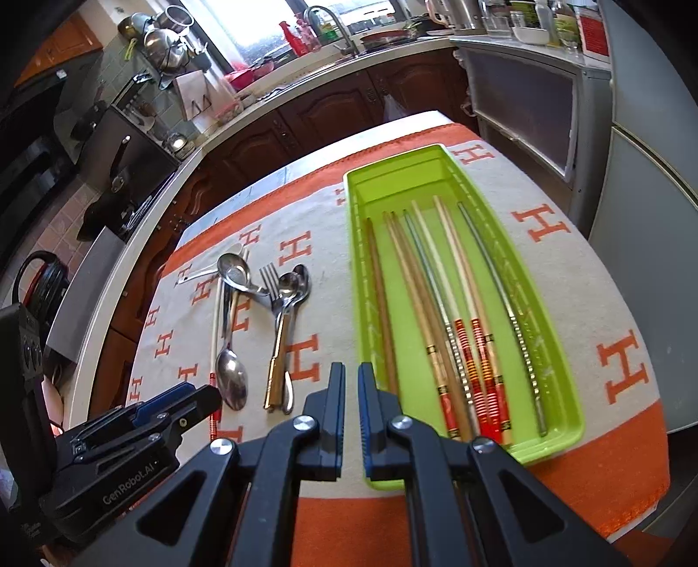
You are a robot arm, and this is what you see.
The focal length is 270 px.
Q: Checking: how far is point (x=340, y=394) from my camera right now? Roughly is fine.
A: The depth is 10 centimetres.
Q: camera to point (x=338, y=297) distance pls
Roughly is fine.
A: It's about 25 centimetres away.
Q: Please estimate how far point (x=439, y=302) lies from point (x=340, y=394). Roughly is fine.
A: Best guess: 13 centimetres.
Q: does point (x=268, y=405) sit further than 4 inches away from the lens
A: yes
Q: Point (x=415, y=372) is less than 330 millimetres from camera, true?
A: yes
